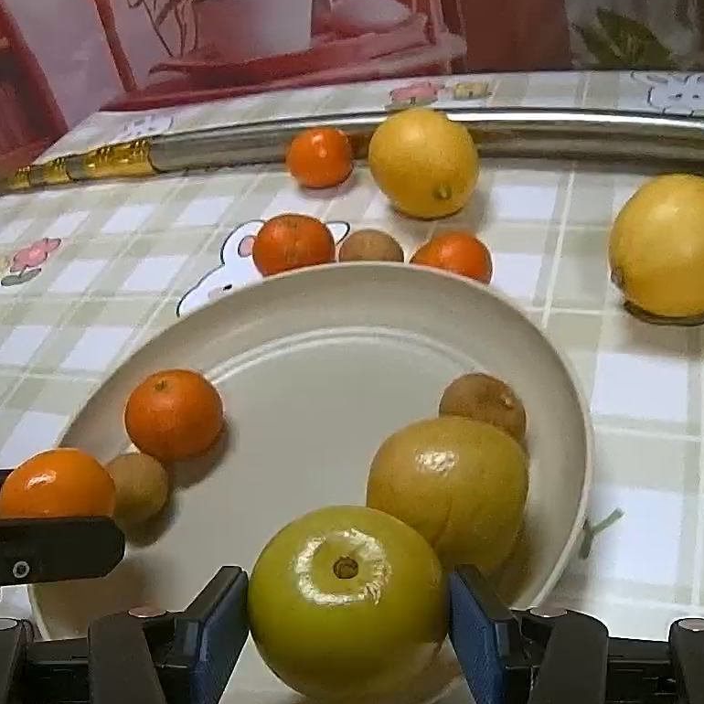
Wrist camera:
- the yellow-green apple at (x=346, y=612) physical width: 38 millimetres
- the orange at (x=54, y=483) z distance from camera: 208 millimetres
